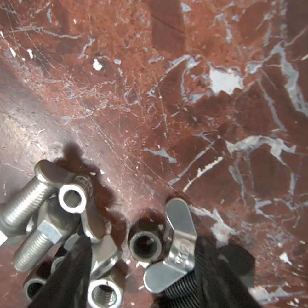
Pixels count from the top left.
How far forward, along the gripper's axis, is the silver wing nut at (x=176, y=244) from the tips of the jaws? about 0.9 inches
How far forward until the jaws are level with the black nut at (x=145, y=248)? about 1.1 inches
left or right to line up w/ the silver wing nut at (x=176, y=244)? right
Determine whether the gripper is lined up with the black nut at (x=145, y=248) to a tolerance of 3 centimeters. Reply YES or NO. NO
